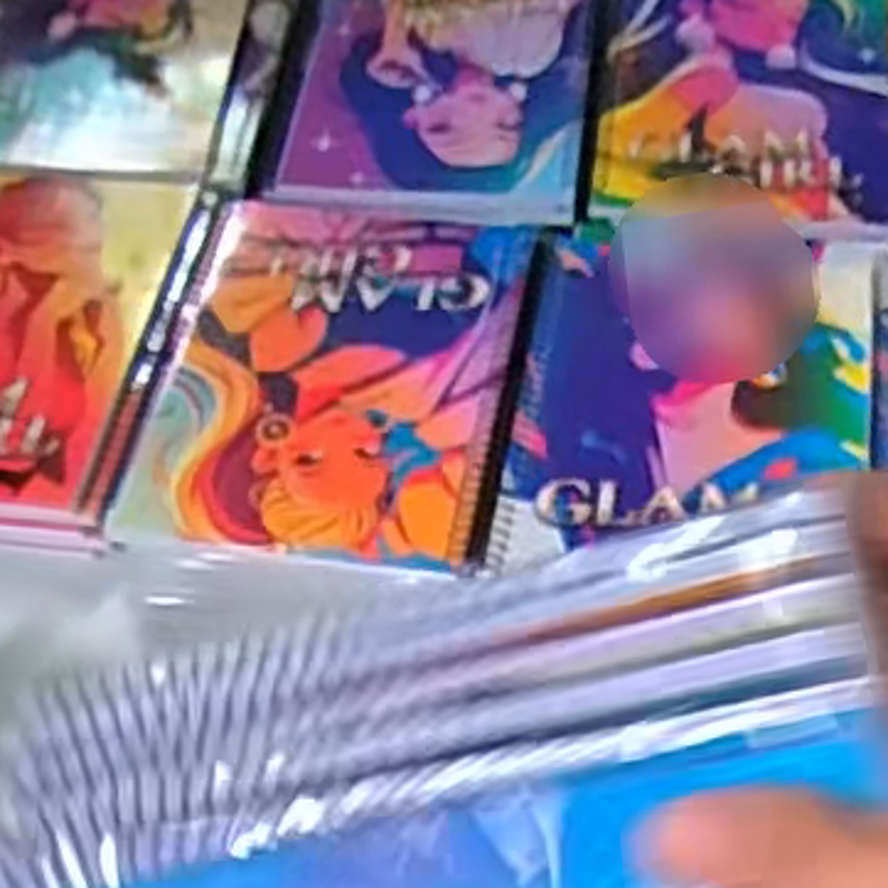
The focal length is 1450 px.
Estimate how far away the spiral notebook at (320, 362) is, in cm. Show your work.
Edge pixels: (104, 530), (535, 231)
Physical size: about 23.1 cm
Apparent size = sqrt((535 - 104)^2 + (530 - 231)^2) = 525 px
Distance from the camera = focal length * physical size / apparent size = 1450 * 23.1 / 525 = 63.8 cm
